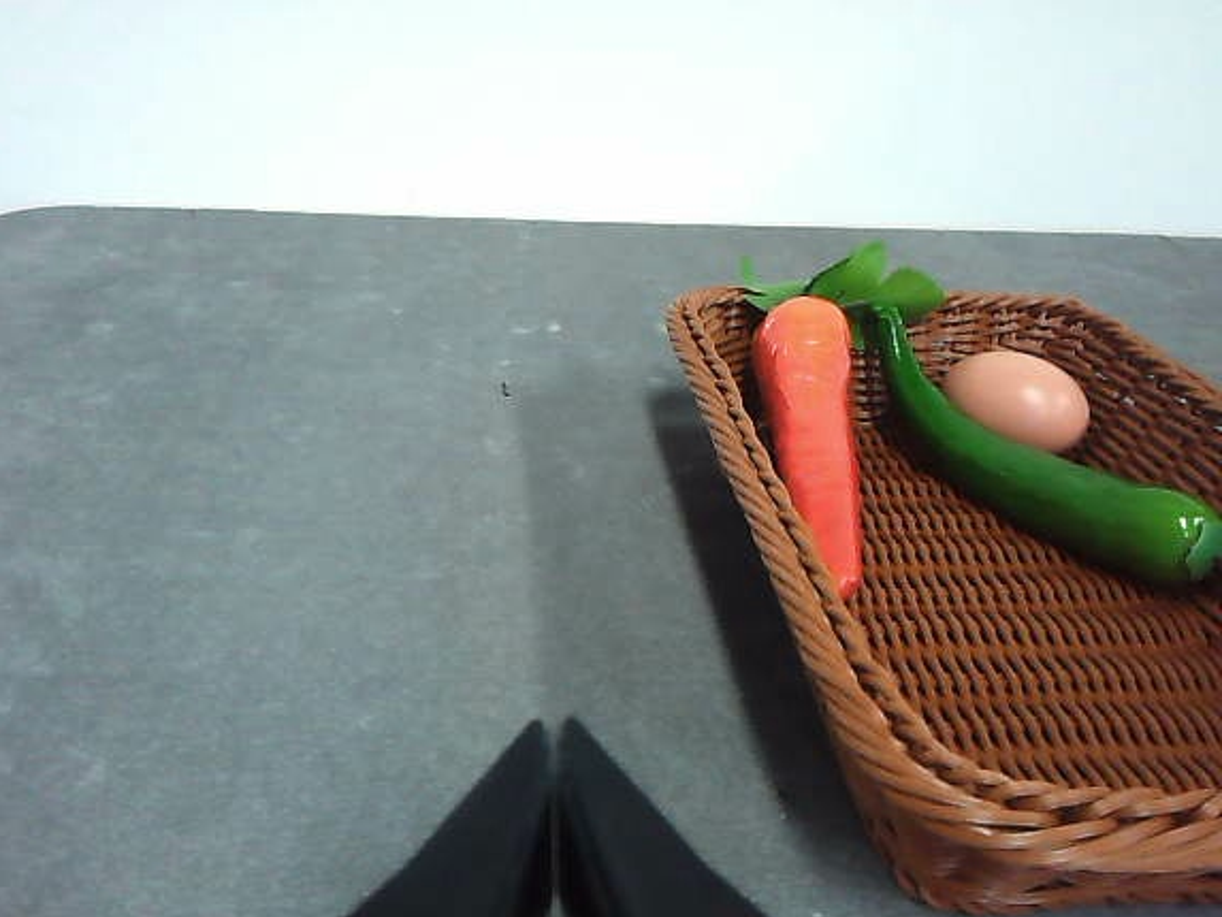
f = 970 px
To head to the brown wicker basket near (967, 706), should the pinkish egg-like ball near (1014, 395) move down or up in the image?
down

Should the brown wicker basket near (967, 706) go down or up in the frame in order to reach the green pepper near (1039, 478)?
up

